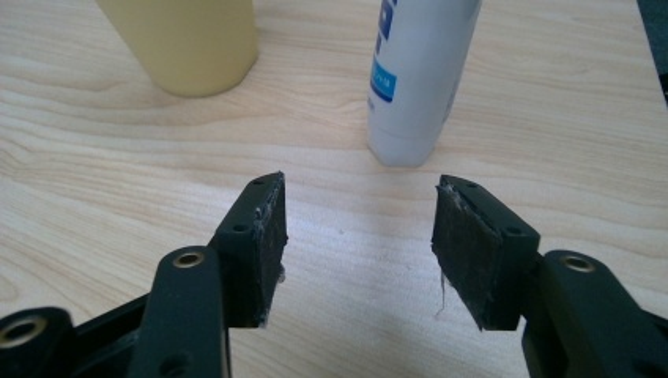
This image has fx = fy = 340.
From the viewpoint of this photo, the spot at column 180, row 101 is 21.1 cm away.
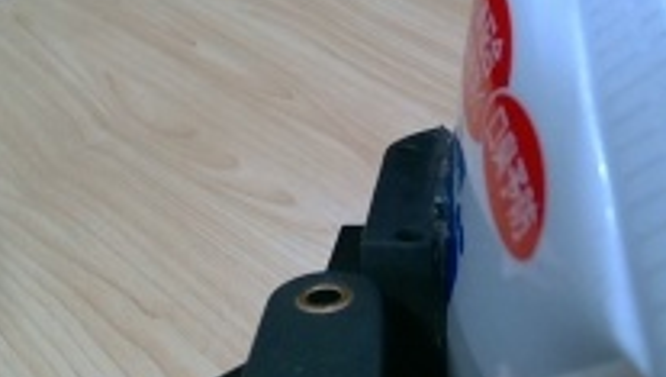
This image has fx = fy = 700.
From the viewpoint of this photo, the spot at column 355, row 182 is 41.5 cm away.
